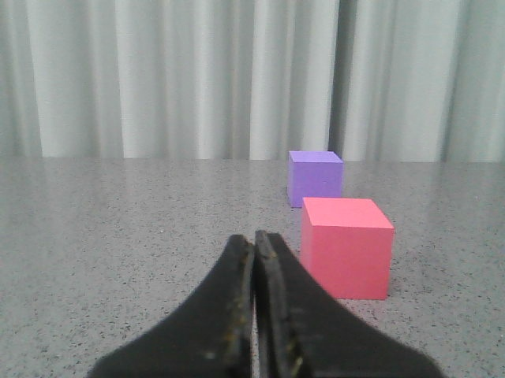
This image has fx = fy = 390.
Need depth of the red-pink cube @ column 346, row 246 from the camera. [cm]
Close to 28.5 cm.
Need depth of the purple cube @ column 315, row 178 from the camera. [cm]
Close to 47.1 cm.
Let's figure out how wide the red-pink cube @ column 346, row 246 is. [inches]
Roughly 2.8 in.
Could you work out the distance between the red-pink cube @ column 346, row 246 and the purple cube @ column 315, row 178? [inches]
About 7.6 in.
